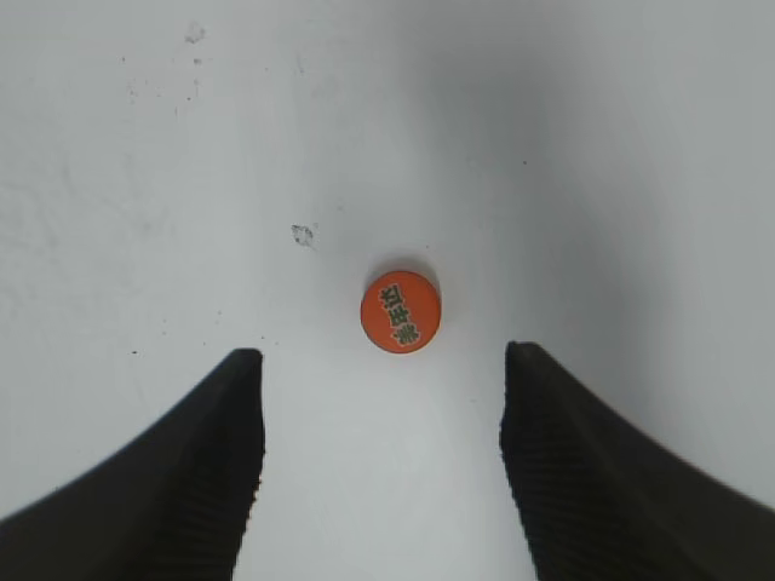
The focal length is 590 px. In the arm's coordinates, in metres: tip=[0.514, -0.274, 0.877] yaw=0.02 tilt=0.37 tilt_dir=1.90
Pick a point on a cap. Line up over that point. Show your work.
Cap: pixel (400, 308)
Spot straight below the gripper: (407, 327)
Gap right in the picture ≈ -0.003 m
Gap up in the picture ≈ 0.006 m
Picture right, in the arm's axes = (cos(yaw), sin(yaw)) = (cos(0.02), sin(0.02)) = (1.000, 0.020)
Picture up, in the arm's axes = (-sin(yaw), cos(yaw)) = (-0.020, 1.000)
Move = gap right × picture right + gap up × picture up = -0.003 × (1.000, 0.020) + 0.006 × (-0.020, 1.000) = (-0.003, 0.006) m
Target = tip + move = (0.514, -0.274) + (-0.003, 0.006) = (0.511, -0.268) m
Distance to move = √((-0.003)² + 0.006²) = 0.007 m
Lined up before the move (within 0.02 m)? 0.007 < 0.02, so yes
